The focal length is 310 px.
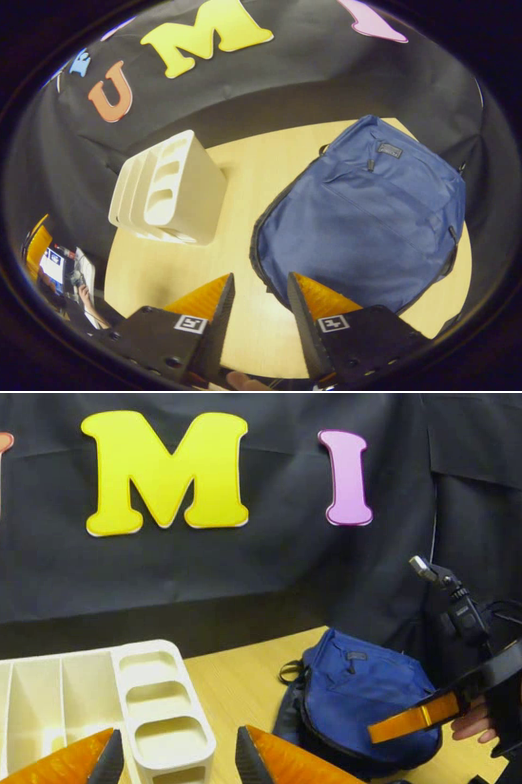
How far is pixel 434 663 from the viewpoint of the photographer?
0.697m

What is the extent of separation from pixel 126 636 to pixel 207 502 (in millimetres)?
355

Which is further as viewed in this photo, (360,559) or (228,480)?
(360,559)

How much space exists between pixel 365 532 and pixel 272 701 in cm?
53.1

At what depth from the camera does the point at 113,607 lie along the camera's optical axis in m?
0.537

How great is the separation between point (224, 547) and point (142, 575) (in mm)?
181

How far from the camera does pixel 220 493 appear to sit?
0.577 metres

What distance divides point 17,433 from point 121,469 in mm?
233

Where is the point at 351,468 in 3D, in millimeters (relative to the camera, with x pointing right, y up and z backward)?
(241, 336, -678)

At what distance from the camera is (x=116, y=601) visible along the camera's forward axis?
21.14 inches

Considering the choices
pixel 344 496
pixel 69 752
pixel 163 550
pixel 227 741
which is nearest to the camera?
pixel 69 752

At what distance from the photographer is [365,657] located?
56.8cm

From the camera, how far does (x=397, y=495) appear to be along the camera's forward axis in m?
0.764

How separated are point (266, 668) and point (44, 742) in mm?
483

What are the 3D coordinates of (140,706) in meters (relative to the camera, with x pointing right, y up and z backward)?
(-0.141, -0.165, -0.318)

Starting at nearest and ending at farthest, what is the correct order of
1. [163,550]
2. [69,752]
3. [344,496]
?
[69,752] < [163,550] < [344,496]

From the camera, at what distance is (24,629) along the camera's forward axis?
1.489 ft

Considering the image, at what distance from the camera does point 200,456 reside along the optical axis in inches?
20.97

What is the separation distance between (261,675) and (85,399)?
73.9cm

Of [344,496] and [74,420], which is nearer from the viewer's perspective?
[74,420]

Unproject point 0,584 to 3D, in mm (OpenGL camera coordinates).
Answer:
(-481, 19, -409)

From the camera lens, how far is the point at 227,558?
0.626m

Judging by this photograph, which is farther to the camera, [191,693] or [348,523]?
[348,523]
